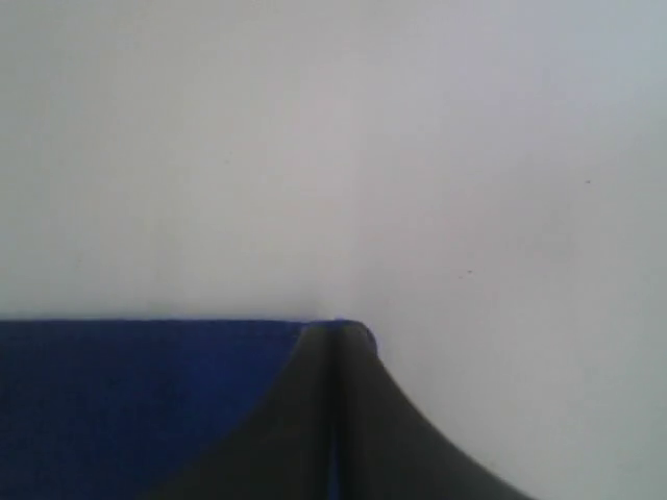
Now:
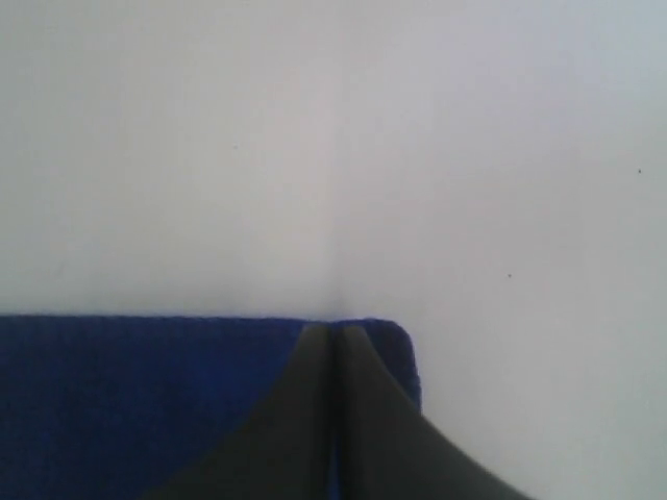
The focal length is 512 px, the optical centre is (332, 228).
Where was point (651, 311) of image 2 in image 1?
[599, 309]
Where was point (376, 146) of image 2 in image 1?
[354, 160]
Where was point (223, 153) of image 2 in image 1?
[221, 165]
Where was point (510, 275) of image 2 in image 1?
[471, 275]
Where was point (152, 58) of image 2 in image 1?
[161, 83]
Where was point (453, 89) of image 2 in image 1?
[423, 111]
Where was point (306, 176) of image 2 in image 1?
[293, 186]
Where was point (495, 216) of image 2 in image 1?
[459, 222]
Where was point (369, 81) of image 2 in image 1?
[349, 104]
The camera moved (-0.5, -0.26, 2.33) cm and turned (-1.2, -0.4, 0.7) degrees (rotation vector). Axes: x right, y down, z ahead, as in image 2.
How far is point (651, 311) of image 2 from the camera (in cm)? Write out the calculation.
In image 1: (599, 309)
Lens distortion: small
Without the rotation = (599, 309) rotated by (1.2, 0.4, -0.7) degrees = (604, 295)
Parallax in x = 604 - 651 = -47 px
Pixels from centre = 604 - 332 = 272 px
Depth = (focal length · move right - pixels from centre · move ahead) / parallax = (512 · (-0.5) - 272 · 2.33) / (-47) = (-256 - 633.76) / (-47) = -889.76 / (-47) = 18.9 cm
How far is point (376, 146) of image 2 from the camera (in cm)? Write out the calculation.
In image 1: (354, 160)
Lens distortion: small
Without the rotation = (354, 160) rotated by (1.2, 0.4, -0.7) degrees = (357, 149)
Parallax in x = 357 - 376 = -19 px
Pixels from centre = 357 - 332 = 25 px
Depth = (focal length · move right - pixels from centre · move ahead) / parallax = (512 · (-0.5) - 25 · 2.33) / (-19) = (-256 - 58.25) / (-19) = -314.25 / (-19) = 16.5 cm
